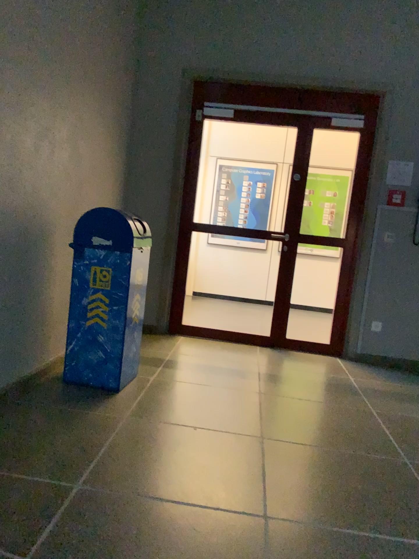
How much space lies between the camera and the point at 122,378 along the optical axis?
9.28 ft

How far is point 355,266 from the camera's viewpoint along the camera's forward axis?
4262mm

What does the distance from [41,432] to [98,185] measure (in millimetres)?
1975

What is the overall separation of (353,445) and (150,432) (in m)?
1.06

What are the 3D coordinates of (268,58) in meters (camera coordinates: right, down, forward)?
(0.54, -1.92, 4.16)

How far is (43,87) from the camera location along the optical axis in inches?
98.7

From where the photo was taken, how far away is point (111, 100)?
3672mm

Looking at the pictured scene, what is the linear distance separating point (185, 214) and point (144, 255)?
166 cm

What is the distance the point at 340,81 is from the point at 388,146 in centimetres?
72

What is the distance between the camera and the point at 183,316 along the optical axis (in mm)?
4480

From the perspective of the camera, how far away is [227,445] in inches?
88.3

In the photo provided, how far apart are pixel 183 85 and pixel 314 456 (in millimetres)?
3421

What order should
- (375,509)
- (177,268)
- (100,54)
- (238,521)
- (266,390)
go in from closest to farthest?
(238,521) < (375,509) < (266,390) < (100,54) < (177,268)

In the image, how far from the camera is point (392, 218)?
4.15 metres

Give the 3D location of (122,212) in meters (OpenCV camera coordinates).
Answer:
(-0.79, -0.56, 4.22)

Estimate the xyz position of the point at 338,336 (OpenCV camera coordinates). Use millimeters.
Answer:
(1203, 584, 4305)

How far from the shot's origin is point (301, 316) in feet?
14.4

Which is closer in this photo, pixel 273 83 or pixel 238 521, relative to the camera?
pixel 238 521

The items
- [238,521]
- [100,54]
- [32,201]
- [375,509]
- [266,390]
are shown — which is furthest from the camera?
[100,54]

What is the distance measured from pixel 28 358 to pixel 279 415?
1.51 meters

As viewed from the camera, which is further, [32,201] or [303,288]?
[303,288]

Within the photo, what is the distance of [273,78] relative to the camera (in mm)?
4188

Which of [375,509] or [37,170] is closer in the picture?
[375,509]
